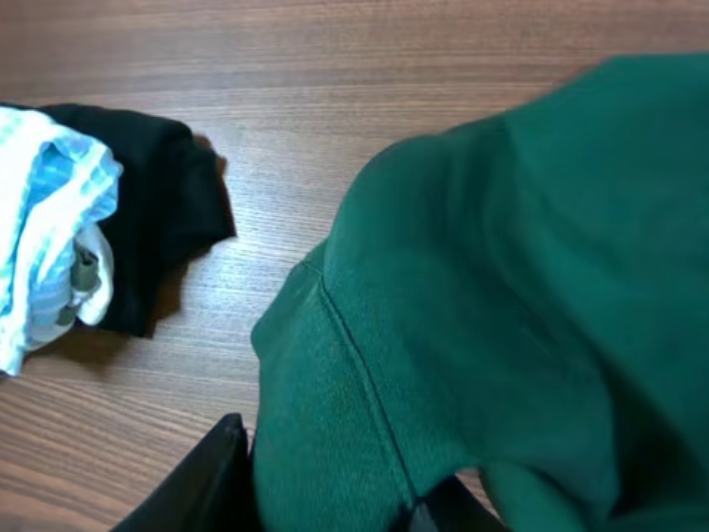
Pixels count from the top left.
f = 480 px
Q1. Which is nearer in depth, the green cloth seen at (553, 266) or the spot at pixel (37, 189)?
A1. The spot at pixel (37, 189) is closer to the camera.

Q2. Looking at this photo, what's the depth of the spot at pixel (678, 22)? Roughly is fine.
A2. The camera is 34 cm from the spot at pixel (678, 22).

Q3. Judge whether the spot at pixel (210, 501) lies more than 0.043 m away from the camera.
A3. Yep

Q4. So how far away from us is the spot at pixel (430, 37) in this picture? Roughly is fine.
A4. It's roughly 36 cm from the lens.

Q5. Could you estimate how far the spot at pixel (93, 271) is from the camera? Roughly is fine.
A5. The spot at pixel (93, 271) sits about 30 cm away.

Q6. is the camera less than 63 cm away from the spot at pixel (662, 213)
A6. Yep

